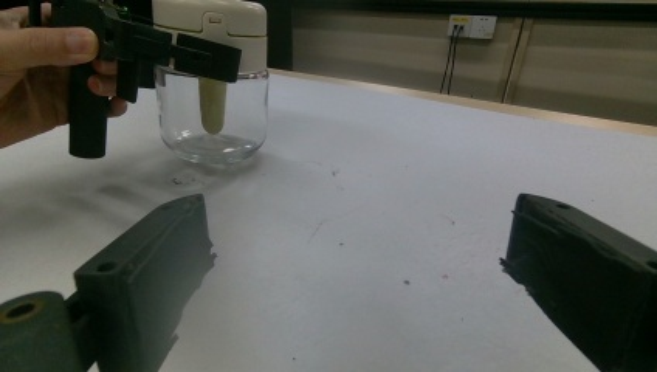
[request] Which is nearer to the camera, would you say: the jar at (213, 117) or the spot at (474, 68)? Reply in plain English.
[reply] The closer one is the jar at (213, 117).
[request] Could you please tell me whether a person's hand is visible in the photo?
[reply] Yes, a hand is visible at the upper left.
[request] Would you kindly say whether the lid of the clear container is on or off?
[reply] On the container
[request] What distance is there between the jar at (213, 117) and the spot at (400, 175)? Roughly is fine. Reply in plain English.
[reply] ~6 inches
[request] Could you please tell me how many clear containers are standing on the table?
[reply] There is one clear container on the table.
